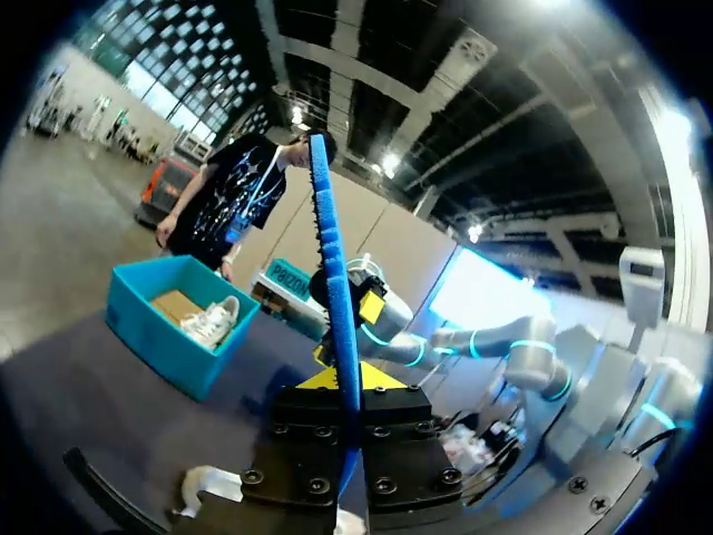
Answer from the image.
(1) Point (183,405) and point (381,251): which one is nearer to the camera?
Solution: Point (183,405)
(2) Camera-to-point (420,208) range? Roughly is fine.
Solution: 6.4m
(3) Please report the distance between the lens and point (525,183). Roughly is fine.
Solution: 4.0m
(4) Need depth of point (267,336) from the camera. Roughly is fine.
Solution: 0.8m
(5) Can you tell me whether point (446,268) or point (478,353) is closer to the camera?
Solution: Point (478,353)
(6) need distance point (381,251) to point (267,336)
Roughly is fine.
Solution: 1.6m
(7) I'd like to know the distance between point (183,405) and point (525,183). Roughly is fine.
Solution: 6.0m
